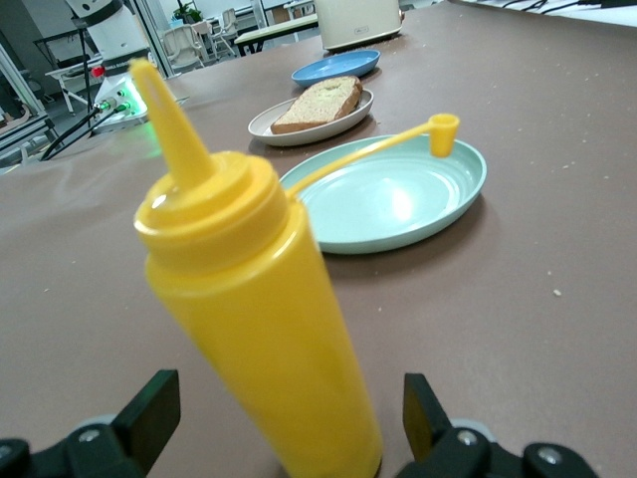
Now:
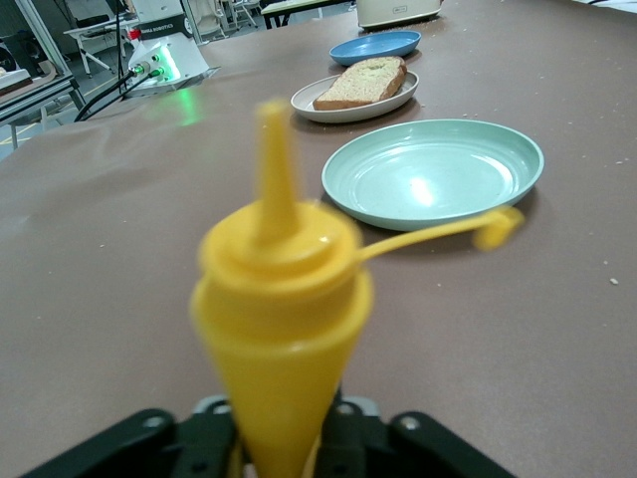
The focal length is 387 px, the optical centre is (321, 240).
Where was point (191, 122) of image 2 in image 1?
[154, 155]
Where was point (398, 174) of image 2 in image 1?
[347, 194]
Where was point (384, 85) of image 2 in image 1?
[339, 104]
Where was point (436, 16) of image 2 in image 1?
[398, 34]
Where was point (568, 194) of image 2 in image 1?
[515, 202]
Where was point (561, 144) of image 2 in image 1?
[511, 152]
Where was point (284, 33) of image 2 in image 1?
[253, 60]
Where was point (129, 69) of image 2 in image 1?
[95, 105]
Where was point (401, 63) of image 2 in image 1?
[356, 82]
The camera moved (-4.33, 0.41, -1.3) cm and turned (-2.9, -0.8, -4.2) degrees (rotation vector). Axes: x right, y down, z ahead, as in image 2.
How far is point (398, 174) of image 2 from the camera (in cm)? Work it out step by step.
Same point in image 1: (347, 194)
Lens distortion: small
Corrected for the turn = (347, 194) rotated by (2.9, 0.8, 4.2) degrees = (357, 176)
Disparity in x = 357 − 398 = -41 px
Pixels from centre = 357 − 321 = 36 px
Depth = (focal length × move right − pixels from centre × move ahead) / disparity = (387 × (-4.33) − 36 × (-1.3)) / (-41) = (-1675.71 − (-46.8)) / (-41) = -1628.91 / (-41) = 39.7 cm
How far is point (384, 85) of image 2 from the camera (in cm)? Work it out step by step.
Same point in image 1: (339, 104)
Lens distortion: small
Corrected for the turn = (339, 104) rotated by (2.9, 0.8, 4.2) degrees = (356, 83)
Disparity in x = 356 − 384 = -28 px
Pixels from centre = 356 − 321 = 35 px
Depth = (focal length × move right − pixels from centre × move ahead) / disparity = (387 × (-4.33) − 35 × (-1.3)) / (-28) = (-1675.71 − (-45.5)) / (-28) = -1630.21 / (-28) = 58.2 cm
